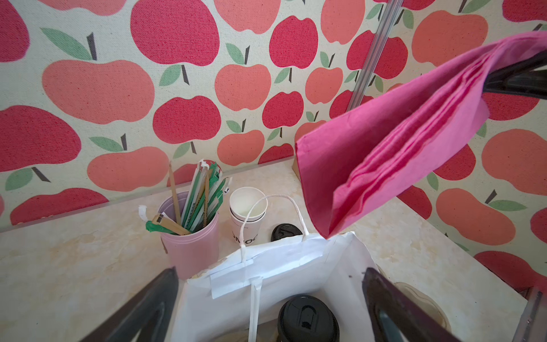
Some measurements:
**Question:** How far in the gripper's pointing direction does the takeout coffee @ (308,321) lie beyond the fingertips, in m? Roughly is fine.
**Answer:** 0.09 m

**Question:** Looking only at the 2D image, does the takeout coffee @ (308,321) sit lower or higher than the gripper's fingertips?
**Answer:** lower

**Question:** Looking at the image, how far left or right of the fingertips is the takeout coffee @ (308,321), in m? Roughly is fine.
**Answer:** right by 0.06 m

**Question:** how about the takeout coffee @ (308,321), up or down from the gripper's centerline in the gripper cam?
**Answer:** down

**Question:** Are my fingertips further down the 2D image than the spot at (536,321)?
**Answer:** no

